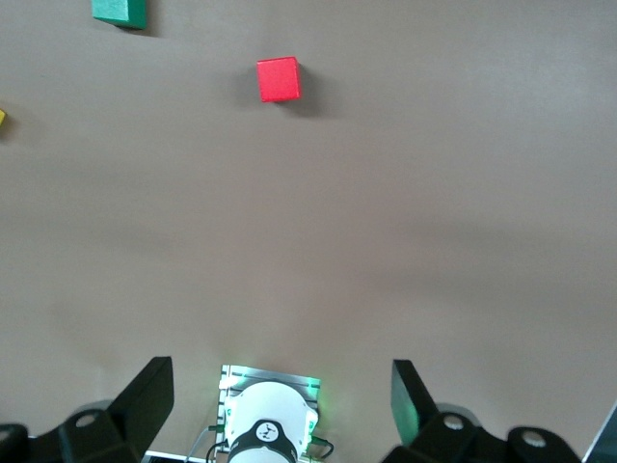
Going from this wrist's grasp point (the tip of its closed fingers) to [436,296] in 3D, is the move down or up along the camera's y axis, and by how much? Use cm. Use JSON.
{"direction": "down", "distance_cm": 5.1}

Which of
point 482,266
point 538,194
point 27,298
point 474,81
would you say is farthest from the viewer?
point 27,298

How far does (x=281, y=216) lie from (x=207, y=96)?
21.5 centimetres

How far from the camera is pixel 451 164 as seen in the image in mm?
577

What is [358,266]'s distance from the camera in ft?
2.096

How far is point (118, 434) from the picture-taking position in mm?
107

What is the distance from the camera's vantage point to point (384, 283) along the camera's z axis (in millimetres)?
647

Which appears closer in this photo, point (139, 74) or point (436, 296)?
point (139, 74)

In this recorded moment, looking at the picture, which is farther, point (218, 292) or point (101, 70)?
point (218, 292)

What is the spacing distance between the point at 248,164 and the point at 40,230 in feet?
1.274

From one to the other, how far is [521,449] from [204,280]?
0.617 m

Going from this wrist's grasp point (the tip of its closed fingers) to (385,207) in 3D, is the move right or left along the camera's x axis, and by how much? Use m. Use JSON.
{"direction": "right", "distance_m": 0.131}

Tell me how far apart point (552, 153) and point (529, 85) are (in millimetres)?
111

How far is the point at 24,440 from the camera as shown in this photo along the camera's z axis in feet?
0.336

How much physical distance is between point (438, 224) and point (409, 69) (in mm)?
242

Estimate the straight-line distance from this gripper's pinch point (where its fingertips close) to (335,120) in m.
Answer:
0.464

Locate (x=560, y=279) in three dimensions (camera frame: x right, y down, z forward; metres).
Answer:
(0.426, 0.079, 0.630)

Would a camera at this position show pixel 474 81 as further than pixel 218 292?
No

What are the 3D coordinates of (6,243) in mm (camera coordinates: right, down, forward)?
(-540, 18, 654)

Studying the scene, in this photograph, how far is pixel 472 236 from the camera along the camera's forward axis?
613 millimetres

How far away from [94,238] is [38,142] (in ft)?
0.576

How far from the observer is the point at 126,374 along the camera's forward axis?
2.416ft

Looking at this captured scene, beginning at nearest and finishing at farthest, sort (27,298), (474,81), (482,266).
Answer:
(474,81) → (482,266) → (27,298)

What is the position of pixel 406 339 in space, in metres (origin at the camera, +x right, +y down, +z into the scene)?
(0.174, 0.194, 0.681)

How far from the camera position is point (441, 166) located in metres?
0.579

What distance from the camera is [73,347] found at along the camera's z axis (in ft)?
2.365

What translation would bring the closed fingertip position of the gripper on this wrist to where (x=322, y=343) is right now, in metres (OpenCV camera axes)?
(0.032, 0.146, 0.528)
